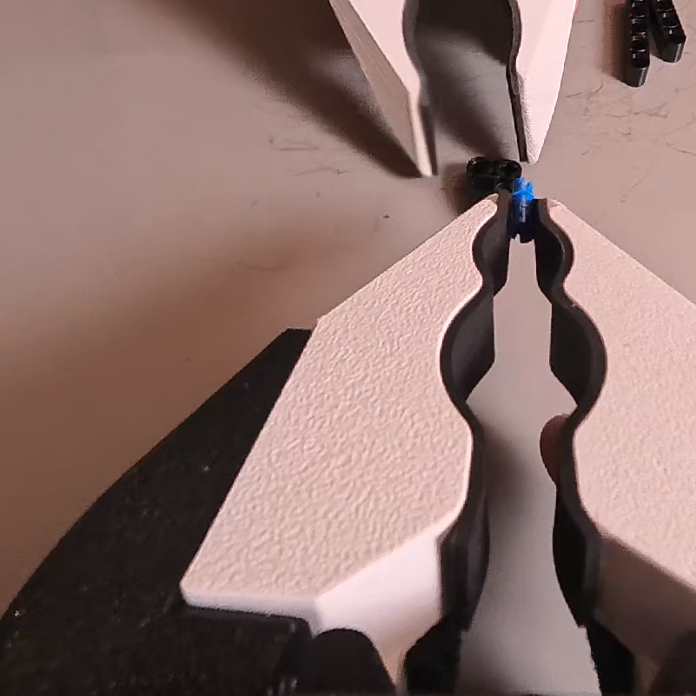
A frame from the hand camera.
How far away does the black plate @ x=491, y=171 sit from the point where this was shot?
The black plate @ x=491, y=171 is at a depth of 194 millimeters.
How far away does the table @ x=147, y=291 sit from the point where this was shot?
The table @ x=147, y=291 is at a depth of 203 millimeters.
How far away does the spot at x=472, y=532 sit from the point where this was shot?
The spot at x=472, y=532 is at a depth of 74 millimeters.
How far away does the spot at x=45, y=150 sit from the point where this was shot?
The spot at x=45, y=150 is at a depth of 231 millimeters.
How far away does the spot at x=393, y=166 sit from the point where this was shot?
The spot at x=393, y=166 is at a depth of 205 millimeters.
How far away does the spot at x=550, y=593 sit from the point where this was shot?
The spot at x=550, y=593 is at a depth of 151 millimeters.
